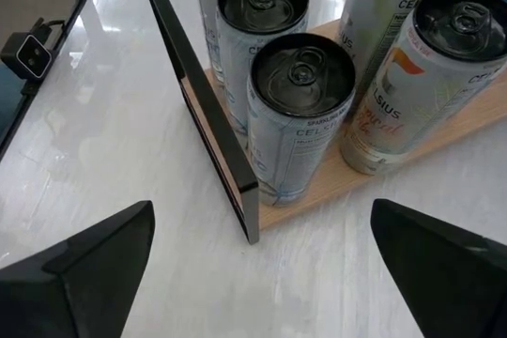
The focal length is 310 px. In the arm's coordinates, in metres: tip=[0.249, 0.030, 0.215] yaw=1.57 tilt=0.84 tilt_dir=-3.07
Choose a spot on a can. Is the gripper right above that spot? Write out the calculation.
Can: at (301, 80)
Where the gripper would land: (263, 290)
Gap right in the image ≈ 0.023 m
Gap up in the image ≈ 0.079 m
Image right, in the arm's axes = (cos(yaw), sin(yaw)) = (cos(1.57), sin(1.57)) = (0.001, 1.000)
Image up, in the arm's axes = (-sin(yaw), cos(yaw)) = (-1.000, 0.001)
Move = gap right × image right + gap up × image up = 0.023 × (0.001, 1.000) + 0.079 × (-1.000, 0.001) = (-0.079, 0.023) m
Goal = tip + move = (0.249, 0.030) + (-0.079, 0.023) = (0.170, 0.053) m
Length of the move = √((-0.079)² + 0.023²) = 0.082 m
Lined up (within 0.02 m)? 0.082 ≥ 0.02, so no
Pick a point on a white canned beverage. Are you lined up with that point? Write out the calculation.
White canned beverage: at (462, 36)
Where the gripper would land: (263, 290)
Gap right in the image ≈ 0.111 m
Gap up in the image ≈ 0.106 m
Image right, in the arm's axes = (cos(yaw), sin(yaw)) = (cos(1.57), sin(1.57)) = (0.001, 1.000)
Image up, in the arm's axes = (-sin(yaw), cos(yaw)) = (-1.000, 0.001)
Move = gap right × image right + gap up × image up = 0.111 × (0.001, 1.000) + 0.106 × (-1.000, 0.001) = (-0.106, 0.111) m
Goal = tip + move = (0.249, 0.030) + (-0.106, 0.111) = (0.143, 0.141) m
Length of the move = √((-0.106)² + 0.111²) = 0.153 m
Lined up (within 0.02 m)? 0.153 ≥ 0.02, so no
